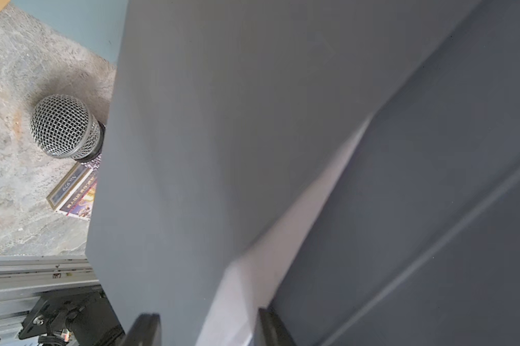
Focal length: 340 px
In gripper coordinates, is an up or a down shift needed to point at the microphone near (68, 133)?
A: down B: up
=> A
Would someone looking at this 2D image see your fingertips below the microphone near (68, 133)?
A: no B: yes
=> B
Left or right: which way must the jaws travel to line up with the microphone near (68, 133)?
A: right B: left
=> B
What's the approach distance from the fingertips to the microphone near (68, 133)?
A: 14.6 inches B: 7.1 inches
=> B
